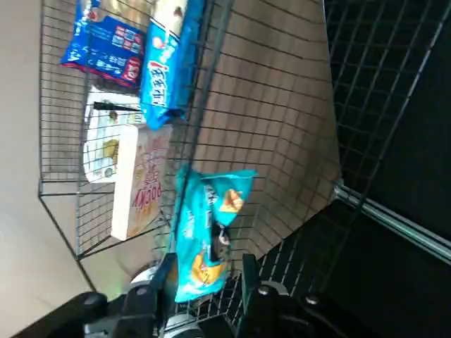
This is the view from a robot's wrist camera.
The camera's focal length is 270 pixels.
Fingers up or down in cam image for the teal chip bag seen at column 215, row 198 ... up
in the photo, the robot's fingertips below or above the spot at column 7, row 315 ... above
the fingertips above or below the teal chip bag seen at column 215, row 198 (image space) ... below
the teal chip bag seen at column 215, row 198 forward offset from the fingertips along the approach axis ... 36 mm
